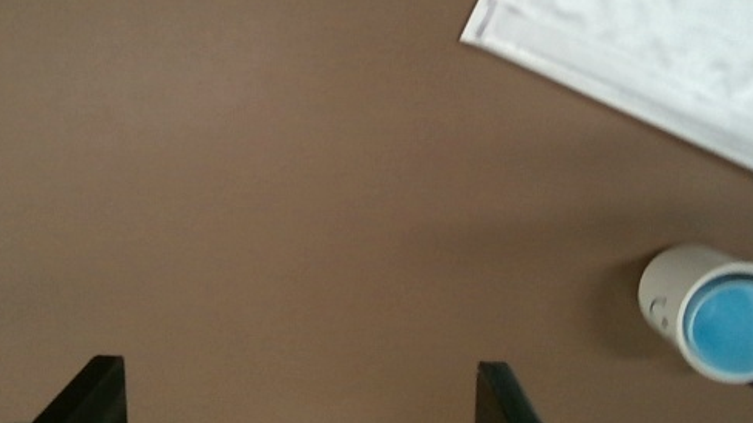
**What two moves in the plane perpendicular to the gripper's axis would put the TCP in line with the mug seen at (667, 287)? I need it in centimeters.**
Shift 28.9 cm right and 7.3 cm down.

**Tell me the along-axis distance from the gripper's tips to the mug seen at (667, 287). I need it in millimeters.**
The mug seen at (667, 287): 337 mm.

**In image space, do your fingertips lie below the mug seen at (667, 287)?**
Yes.

